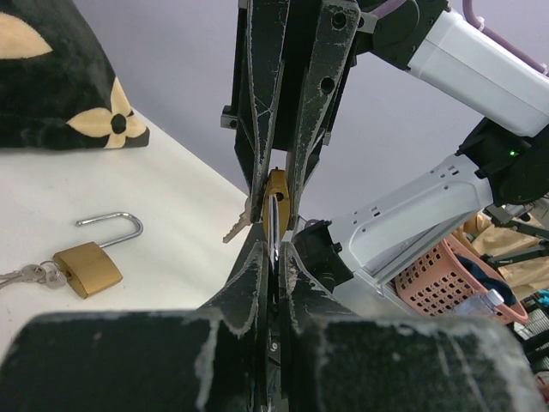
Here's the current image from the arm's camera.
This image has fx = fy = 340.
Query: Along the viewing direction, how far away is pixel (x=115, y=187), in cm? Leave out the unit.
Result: 47.8
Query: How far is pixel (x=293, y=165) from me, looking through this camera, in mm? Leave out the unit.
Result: 180
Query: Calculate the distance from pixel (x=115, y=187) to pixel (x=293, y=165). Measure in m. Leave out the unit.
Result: 0.385
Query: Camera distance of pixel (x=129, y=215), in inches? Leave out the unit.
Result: 17.8
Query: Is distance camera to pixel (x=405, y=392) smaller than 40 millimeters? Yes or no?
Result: Yes.
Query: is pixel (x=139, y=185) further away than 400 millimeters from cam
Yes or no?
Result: Yes.
